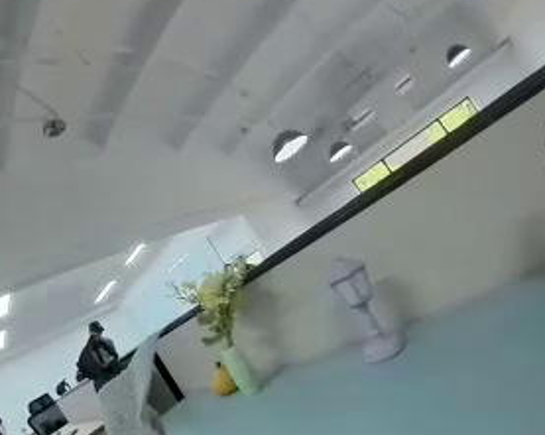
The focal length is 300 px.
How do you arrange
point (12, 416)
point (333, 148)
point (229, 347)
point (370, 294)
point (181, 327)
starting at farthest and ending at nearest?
point (333, 148) → point (12, 416) → point (181, 327) → point (229, 347) → point (370, 294)

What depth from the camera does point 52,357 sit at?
12.245 ft

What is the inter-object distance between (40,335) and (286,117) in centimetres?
604.4

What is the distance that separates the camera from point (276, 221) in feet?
18.921

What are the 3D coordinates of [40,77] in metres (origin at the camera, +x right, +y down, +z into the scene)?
(-1.948, -1.501, 2.288)

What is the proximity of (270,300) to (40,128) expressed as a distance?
3.152 meters

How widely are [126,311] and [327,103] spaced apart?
17.719ft

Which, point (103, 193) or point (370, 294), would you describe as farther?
point (103, 193)

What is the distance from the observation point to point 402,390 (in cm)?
38.0

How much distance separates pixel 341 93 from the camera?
607.2cm

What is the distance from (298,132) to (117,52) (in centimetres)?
229.3

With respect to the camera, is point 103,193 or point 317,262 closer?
point 317,262

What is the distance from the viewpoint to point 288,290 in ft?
2.286

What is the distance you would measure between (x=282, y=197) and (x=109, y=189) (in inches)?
146.30

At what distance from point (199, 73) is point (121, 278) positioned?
3.615 meters

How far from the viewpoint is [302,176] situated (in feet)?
22.340

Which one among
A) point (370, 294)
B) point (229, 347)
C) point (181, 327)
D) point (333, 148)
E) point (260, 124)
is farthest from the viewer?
point (333, 148)

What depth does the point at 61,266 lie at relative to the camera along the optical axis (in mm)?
2320

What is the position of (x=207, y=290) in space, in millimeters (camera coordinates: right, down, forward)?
(-138, 158, 648)

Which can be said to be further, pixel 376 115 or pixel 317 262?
pixel 376 115

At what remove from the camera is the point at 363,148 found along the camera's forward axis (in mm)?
6391

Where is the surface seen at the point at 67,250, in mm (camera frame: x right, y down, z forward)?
(-1913, 215, 2417)

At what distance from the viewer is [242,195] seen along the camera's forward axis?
5277mm
